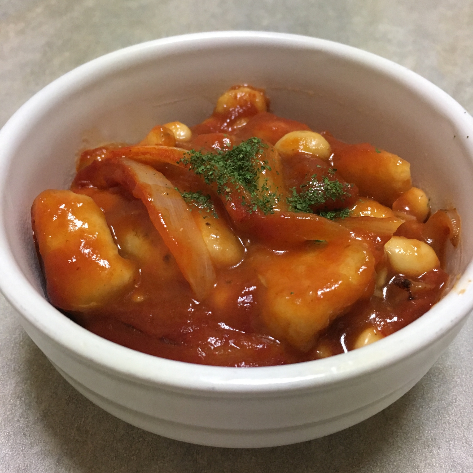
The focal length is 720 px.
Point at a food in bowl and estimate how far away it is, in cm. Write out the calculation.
Location: (243, 240)
Opposite edges: (35, 237), (455, 244)
Size in pixels = sqrt((455 - 35)**2 + (244 - 237)**2) = 420 px
True size ~ 8.7 cm
Depth = focal length * true size / size in pixels = 720 * 8.7 / 420 = 14.9 cm
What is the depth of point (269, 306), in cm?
14.0
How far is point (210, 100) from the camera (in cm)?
19.8
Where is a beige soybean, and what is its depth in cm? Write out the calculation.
Location: (410, 256)
Opposite edges: (384, 247), (439, 265)
Size in pixels = sqrt((439 - 384)**2 + (265 - 247)**2) = 58 px
True size ~ 1.2 cm
Depth = focal length * true size / size in pixels = 720 * 1.2 / 58 = 14.9 cm
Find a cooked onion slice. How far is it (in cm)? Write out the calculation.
Location: (163, 217)
Opposite edges: (115, 157), (213, 283)
Size in pixels = sqrt((213 - 115)**2 + (283 - 157)**2) = 160 px
True size ~ 3.3 cm
Depth = focal length * true size / size in pixels = 720 * 3.3 / 160 = 14.8 cm
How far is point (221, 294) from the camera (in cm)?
14.5
